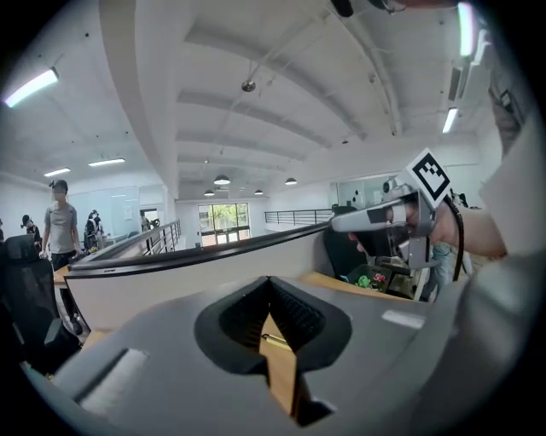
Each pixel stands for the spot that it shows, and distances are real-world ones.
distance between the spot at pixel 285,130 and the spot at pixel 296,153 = 2.01 metres
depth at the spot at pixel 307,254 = 0.79 metres
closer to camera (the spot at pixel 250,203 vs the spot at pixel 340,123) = The spot at pixel 340,123
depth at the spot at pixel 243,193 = 6.54 metres
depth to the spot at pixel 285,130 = 3.66 metres
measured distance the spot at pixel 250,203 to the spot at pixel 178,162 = 3.76 metres
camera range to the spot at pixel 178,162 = 4.05 metres
